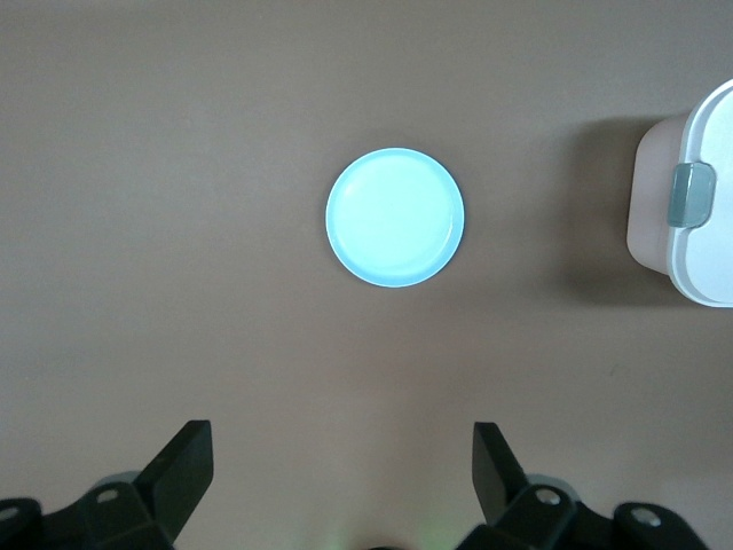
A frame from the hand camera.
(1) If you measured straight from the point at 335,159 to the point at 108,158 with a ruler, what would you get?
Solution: 31.3 cm.
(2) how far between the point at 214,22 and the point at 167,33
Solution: 6.4 cm.
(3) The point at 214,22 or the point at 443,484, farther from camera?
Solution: The point at 443,484.
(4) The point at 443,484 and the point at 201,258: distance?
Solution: 50.4 cm.
